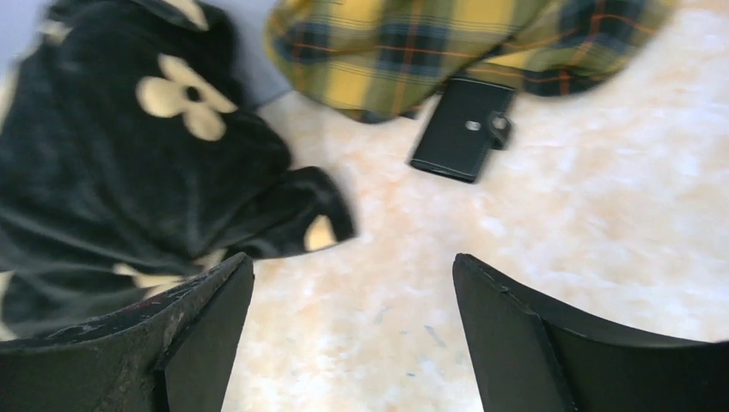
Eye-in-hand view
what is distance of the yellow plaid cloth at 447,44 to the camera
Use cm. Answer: 37.5 cm or so.
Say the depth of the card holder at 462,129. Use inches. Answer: Roughly 14.3 in from the viewpoint.
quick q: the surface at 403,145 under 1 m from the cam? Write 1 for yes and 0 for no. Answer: 1
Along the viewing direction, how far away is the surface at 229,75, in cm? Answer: The camera is 47.7 cm from the surface at 229,75.
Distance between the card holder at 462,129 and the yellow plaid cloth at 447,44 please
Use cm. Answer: Close to 9.0 cm.
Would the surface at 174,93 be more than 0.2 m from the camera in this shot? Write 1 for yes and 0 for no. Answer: 1
